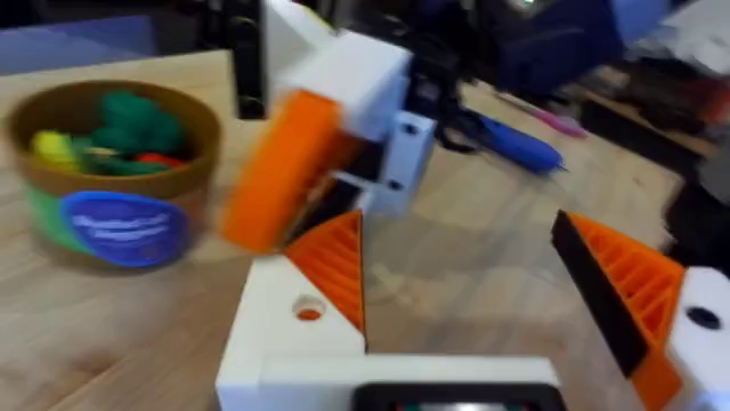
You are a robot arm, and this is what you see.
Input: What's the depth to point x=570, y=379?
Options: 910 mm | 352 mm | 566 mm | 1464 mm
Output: 352 mm
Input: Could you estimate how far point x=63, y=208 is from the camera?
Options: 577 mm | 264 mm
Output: 264 mm
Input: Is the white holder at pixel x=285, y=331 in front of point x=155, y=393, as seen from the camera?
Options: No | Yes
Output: Yes
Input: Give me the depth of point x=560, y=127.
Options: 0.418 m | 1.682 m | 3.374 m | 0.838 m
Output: 0.838 m
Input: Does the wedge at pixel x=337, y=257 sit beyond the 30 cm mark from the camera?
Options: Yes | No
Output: No
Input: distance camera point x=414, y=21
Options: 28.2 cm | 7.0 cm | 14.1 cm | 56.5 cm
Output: 28.2 cm
